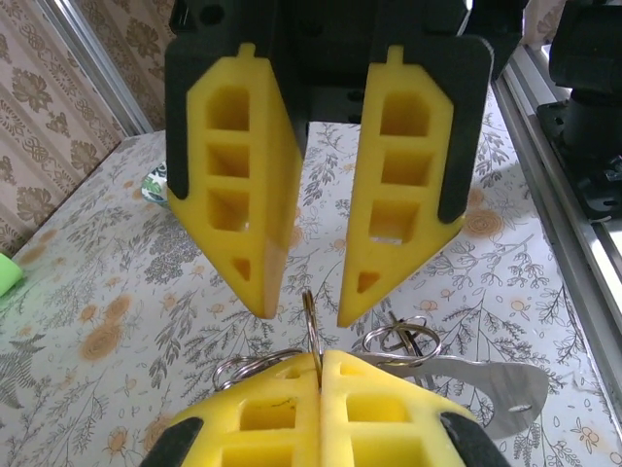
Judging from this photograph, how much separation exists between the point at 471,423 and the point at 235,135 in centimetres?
7.4

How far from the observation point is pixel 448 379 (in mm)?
269

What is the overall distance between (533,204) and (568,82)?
0.366ft

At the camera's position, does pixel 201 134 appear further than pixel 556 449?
No

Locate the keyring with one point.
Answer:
[311,326]

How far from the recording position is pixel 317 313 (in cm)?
34.2

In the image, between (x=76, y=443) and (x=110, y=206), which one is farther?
(x=110, y=206)

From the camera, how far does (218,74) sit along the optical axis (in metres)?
0.087

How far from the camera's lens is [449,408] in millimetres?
65

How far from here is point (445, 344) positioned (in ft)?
0.945

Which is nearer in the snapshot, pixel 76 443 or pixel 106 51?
pixel 76 443

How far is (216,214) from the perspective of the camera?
9.5 centimetres

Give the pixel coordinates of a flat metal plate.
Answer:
(498, 395)

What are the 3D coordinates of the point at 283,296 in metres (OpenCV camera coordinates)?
(-0.030, 0.060, 0.368)

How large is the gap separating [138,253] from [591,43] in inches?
20.29

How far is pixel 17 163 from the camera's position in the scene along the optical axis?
0.602 metres

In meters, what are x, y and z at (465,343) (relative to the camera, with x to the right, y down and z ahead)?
(0.114, 0.083, 0.284)

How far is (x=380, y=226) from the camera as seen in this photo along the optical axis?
0.322 feet

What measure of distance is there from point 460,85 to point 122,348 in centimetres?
39.6
